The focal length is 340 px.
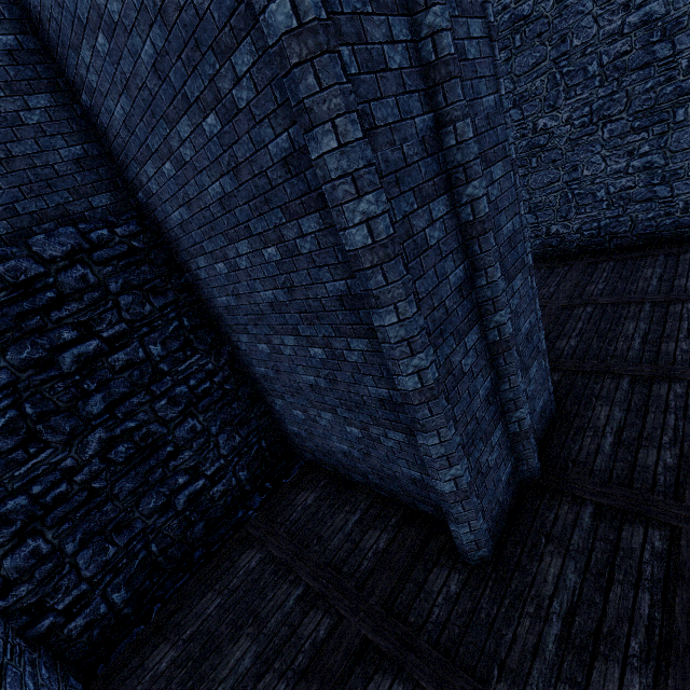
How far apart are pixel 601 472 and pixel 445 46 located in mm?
5689

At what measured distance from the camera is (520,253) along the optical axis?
4879mm

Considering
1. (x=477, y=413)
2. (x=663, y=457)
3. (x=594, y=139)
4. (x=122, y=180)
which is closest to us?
(x=477, y=413)

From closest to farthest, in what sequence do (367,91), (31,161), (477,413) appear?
1. (367,91)
2. (477,413)
3. (31,161)

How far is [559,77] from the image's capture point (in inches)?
397

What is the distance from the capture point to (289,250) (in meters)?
4.13

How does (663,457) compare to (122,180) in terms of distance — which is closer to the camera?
(663,457)

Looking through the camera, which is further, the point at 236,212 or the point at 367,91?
the point at 236,212

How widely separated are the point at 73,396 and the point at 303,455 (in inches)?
173

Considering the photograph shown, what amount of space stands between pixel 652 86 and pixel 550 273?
5.17 meters

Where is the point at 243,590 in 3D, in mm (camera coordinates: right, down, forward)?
(-1620, 3899, 5484)

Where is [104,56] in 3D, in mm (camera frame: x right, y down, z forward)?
(-3108, -3719, 4449)

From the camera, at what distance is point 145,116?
459 centimetres

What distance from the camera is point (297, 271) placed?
13.9 ft

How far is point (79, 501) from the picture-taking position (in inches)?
207

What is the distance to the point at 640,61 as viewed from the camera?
353 inches

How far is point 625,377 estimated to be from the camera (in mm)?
6410

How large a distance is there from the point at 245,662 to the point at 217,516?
265 centimetres

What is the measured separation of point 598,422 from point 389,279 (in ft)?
16.8

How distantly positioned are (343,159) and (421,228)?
3.24ft

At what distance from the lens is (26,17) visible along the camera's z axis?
514 cm

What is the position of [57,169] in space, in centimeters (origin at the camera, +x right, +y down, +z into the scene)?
(-454, -277, 546)
